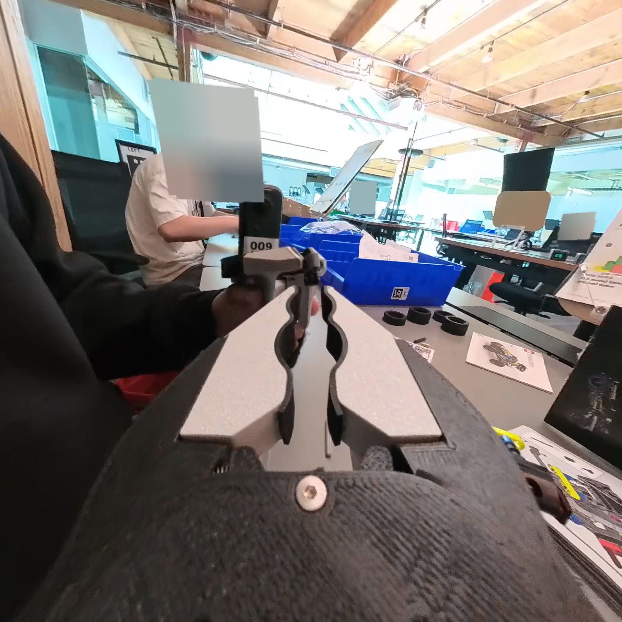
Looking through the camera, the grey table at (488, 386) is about 34.1 centimeters away.
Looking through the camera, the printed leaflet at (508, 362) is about 40.5 centimeters away.
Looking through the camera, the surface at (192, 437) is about 6.3 centimeters away.
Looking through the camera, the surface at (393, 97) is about 479.2 centimeters away.
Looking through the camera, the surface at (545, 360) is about 43.3 centimeters away.
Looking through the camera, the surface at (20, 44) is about 51.2 centimeters away.
